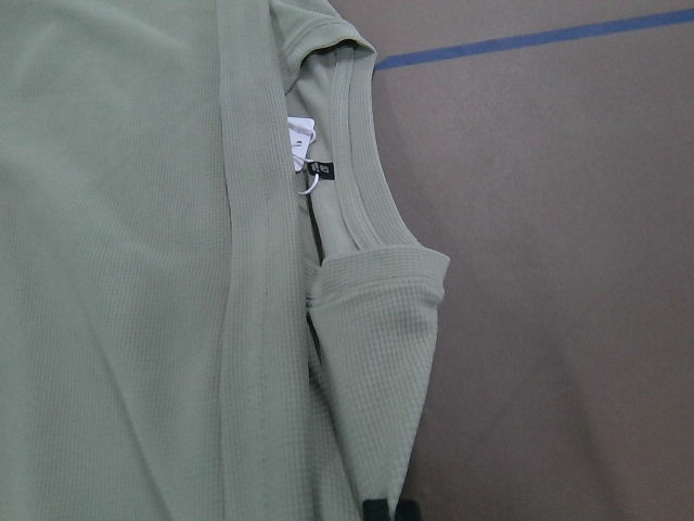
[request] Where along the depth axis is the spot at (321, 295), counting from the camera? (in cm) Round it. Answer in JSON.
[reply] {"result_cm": 22}
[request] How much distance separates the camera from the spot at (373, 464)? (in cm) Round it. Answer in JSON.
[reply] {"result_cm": 17}
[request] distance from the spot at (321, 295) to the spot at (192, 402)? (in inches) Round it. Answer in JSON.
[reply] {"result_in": 3}
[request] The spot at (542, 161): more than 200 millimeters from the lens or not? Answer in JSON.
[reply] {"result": true}
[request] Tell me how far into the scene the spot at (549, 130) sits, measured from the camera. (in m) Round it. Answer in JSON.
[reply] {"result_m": 0.29}
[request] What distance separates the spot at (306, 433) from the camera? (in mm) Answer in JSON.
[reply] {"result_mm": 195}
